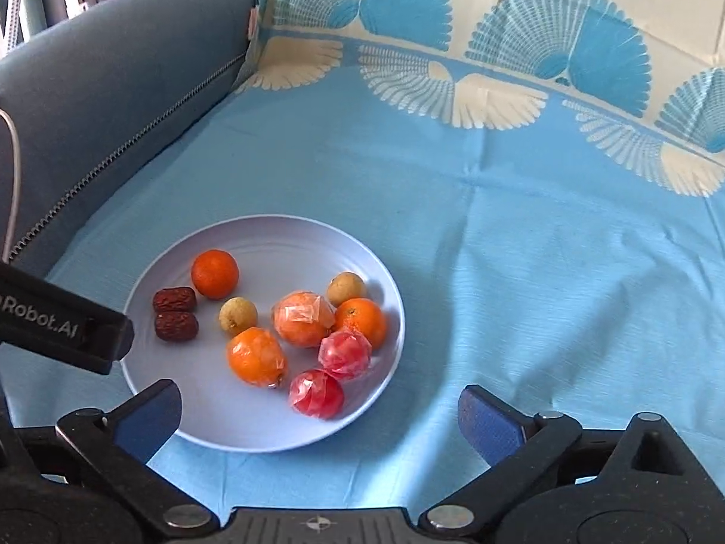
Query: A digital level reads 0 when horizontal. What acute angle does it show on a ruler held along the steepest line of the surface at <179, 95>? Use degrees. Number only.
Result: 85
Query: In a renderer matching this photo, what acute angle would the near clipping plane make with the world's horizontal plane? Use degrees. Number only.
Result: 40
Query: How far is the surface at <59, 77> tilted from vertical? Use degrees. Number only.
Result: 46
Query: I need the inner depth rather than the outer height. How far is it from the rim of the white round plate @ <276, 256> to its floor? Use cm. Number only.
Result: 1.9
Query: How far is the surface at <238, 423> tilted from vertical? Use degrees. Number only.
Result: 83
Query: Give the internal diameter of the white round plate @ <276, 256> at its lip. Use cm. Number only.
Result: 18.3
